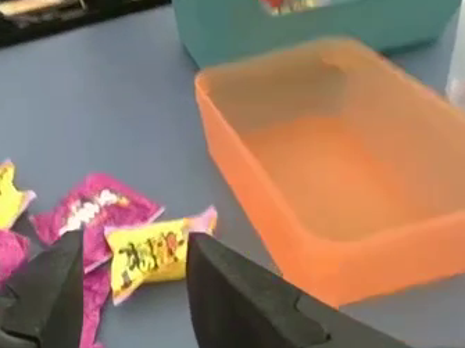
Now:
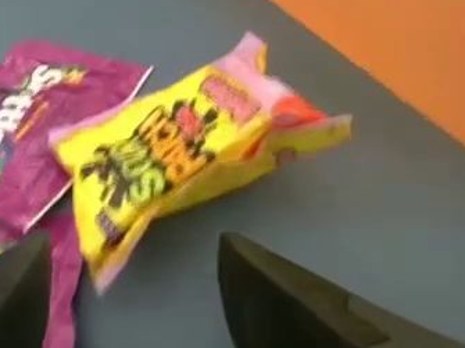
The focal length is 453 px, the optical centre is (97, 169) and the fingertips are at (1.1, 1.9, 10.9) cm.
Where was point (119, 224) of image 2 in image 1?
[131, 278]
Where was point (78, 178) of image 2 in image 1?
[116, 253]
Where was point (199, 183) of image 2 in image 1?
[169, 269]
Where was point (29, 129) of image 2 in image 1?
[95, 223]
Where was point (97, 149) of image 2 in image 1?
[128, 243]
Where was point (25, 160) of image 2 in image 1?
[90, 238]
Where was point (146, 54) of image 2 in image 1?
[162, 200]
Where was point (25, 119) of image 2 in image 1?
[94, 218]
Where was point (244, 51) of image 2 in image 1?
[206, 215]
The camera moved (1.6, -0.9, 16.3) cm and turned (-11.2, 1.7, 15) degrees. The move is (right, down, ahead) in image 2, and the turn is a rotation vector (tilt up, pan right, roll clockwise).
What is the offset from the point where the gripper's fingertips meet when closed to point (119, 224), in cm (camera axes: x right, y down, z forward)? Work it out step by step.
Match in image 1: (131, 278)
Lens distortion: small
Corrected for the turn = (131, 278) rotated by (11.2, -1.7, -15) degrees = (132, 178)
Parallax in y = 178 - 224 = -46 px
Pixels from centre = 178 - 169 = 9 px
Depth = (focal length * move down - pixels from centre * move ahead) / parallax = (453 * (-0.9) - 9 * 16.3) / (-46) = (-407.7 - 146.7) / (-46) = -554.4 / (-46) = 12.1 cm
Right of the camera = (x - centre x) * depth / focal length = (119 - 97) * 12.1 / 453 = 0.6 cm
Down from the camera = (y - centre y) * depth / focal length = (224 - 169) * 12.1 / 453 = 1.5 cm
From the fingertips = (right, down, depth) - fingertips = (0.6, 1.5, 12.1) - (1.1, 1.9, 10.9) = (-0.5, -0.4, 1.2) cm
Between the fingers? maybe
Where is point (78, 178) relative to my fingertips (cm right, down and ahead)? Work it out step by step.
Match in image 1: (116, 253)
Lens distortion: small
Corrected for the turn = (116, 253) rotated by (11.2, -1.7, -15) degrees = (112, 159)
Parallax in x = 112 - 78 = 34 px
Pixels from centre = 112 - 97 = 15 px
Depth = (focal length * move right - pixels from centre * move ahead) / parallax = (453 * 1.6 - 15 * 16.3) / 34 = (724.8 - 244.5) / 34 = 480.3 / 34 = 14.1 cm
Right of the camera = (x - centre x) * depth / focal length = (78 - 97) * 14.1 / 453 = -0.6 cm
Down from the camera = (y - centre y) * depth / focal length = (178 - 169) * 14.1 / 453 = 0.3 cm
From the fingertips = (right, down, depth) - fingertips = (-0.6, 0.3, 14.1) - (1.1, 1.9, 10.9) = (-1.7, -1.6, 3.2) cm
Between the fingers? no
